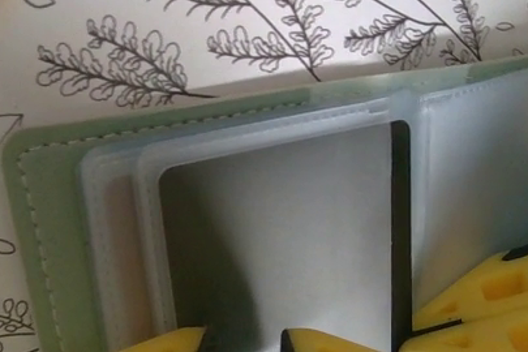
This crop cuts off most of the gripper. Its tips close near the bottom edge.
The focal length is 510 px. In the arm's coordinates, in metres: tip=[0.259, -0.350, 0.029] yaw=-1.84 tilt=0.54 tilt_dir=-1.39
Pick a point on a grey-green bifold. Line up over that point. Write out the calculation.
Grey-green bifold: pixel (51, 243)
Going straight down, the gripper lands at: (227, 331)
Offset right in the picture ≈ -0.030 m
Offset up in the picture ≈ 0.024 m
Picture right, in the arm's axes = (cos(yaw), sin(yaw)) = (cos(-1.84), sin(-1.84)) = (-0.266, -0.964)
Picture up, in the arm's axes = (-sin(yaw), cos(yaw)) = (0.964, -0.266)
Move = offset right × picture right + offset up × picture up = -0.030 × (-0.266, -0.964) + 0.024 × (0.964, -0.266) = (0.031, 0.023) m
Goal = tip + move = (0.259, -0.350) + (0.031, 0.023) = (0.290, -0.327) m
Length of the move = √(0.031² + 0.023²) = 0.039 m
Lined up to begin with (within 0.02 m)? 0.039 ≥ 0.02, so no
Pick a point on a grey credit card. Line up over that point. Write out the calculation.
Grey credit card: pixel (284, 243)
Going straight down, the gripper lands at: (227, 331)
Offset right in the picture ≈ 0.013 m
Offset up in the picture ≈ 0.016 m
Picture right, in the arm's axes = (cos(yaw), sin(yaw)) = (cos(-1.84), sin(-1.84)) = (-0.266, -0.964)
Picture up, in the arm's axes = (-sin(yaw), cos(yaw)) = (0.964, -0.266)
Move = offset right × picture right + offset up × picture up = 0.013 × (-0.266, -0.964) + 0.016 × (0.964, -0.266) = (0.012, -0.017) m
Goal = tip + move = (0.259, -0.350) + (0.012, -0.017) = (0.271, -0.367) m
Length of the move = √(0.012² + (-0.017)²) = 0.021 m
Lined up to begin with (within 0.02 m)? 0.021 ≥ 0.02, so no
